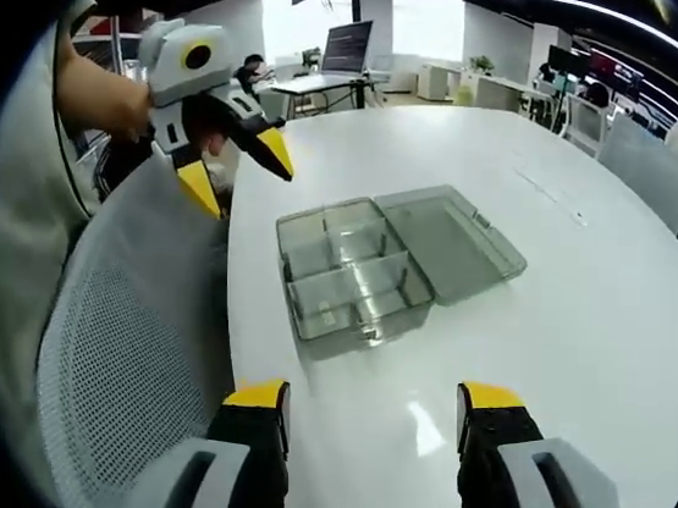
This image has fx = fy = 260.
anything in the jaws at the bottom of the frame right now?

No, the jaws are apart with nothing between them.

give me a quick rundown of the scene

A clear grey compartment box sits on a white table in an office, with yellow-tipped gripper jaws at the bottom of the view. Another yellow-tipped gripper is at the upper left next to someone's arm, and there is a mesh-backed chair on the left. Desks, monitors and people are in the background.

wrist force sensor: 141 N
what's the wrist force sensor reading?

The wrist force sensor reads 141 N.

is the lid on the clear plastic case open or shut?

Open, folded back flat

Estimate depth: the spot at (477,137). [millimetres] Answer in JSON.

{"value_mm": 588}

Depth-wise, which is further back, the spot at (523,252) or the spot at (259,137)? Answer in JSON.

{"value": "spot at (523,252)"}

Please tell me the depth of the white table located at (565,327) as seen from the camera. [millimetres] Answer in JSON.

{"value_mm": 197}

